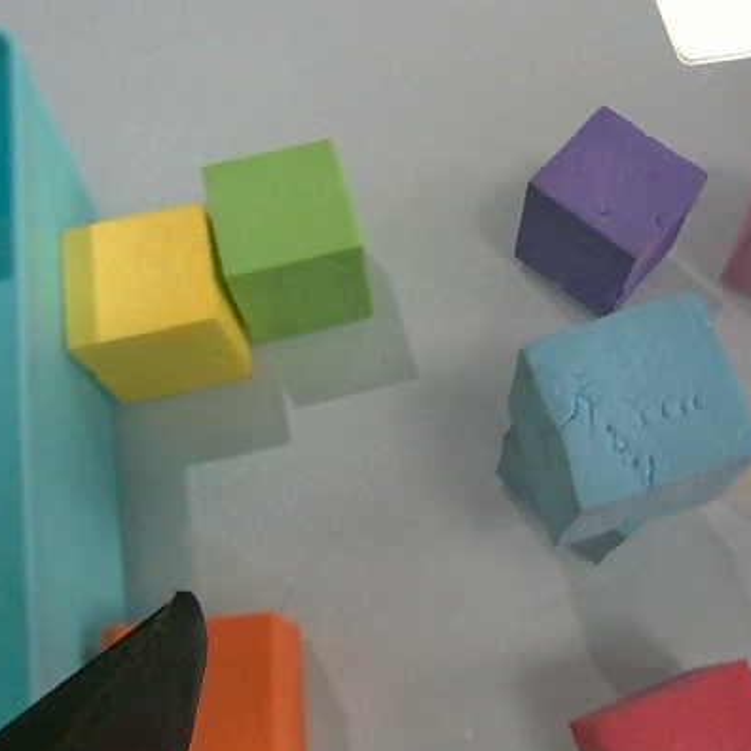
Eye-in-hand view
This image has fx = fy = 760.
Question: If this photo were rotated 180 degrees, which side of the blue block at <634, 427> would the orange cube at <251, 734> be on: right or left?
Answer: right

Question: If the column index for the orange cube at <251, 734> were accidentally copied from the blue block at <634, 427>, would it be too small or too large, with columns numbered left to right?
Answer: too large

